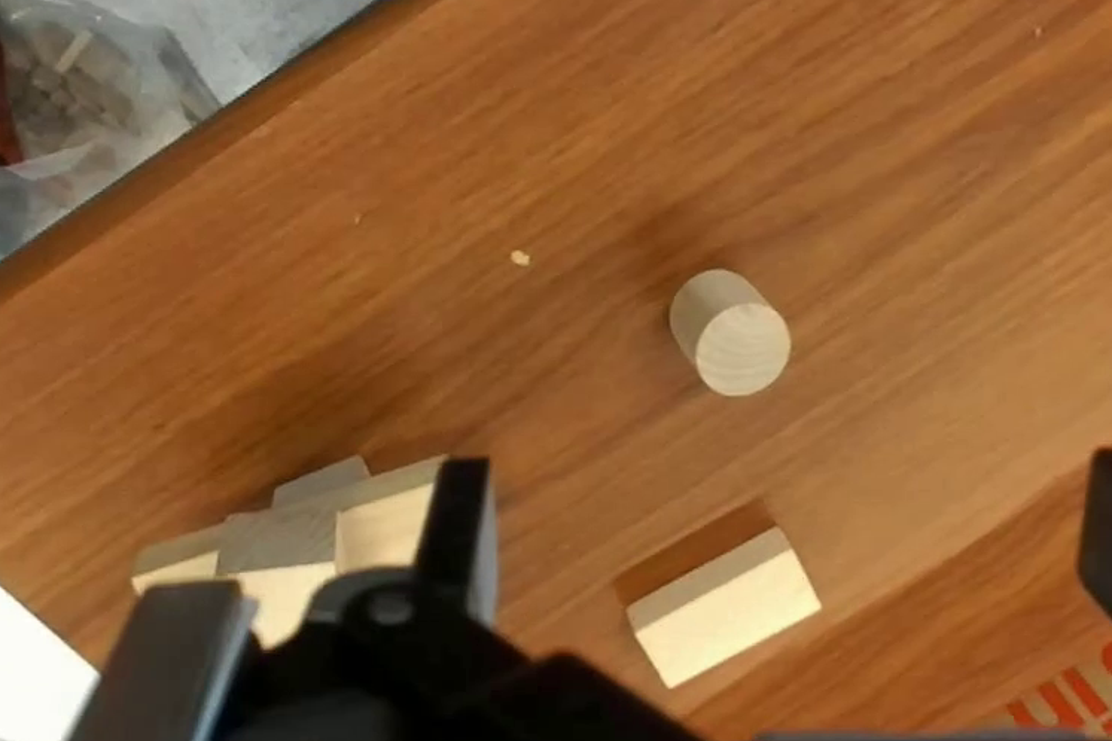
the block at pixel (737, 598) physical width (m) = 0.032
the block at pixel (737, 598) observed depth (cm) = 36.6
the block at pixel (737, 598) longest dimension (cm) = 6.0
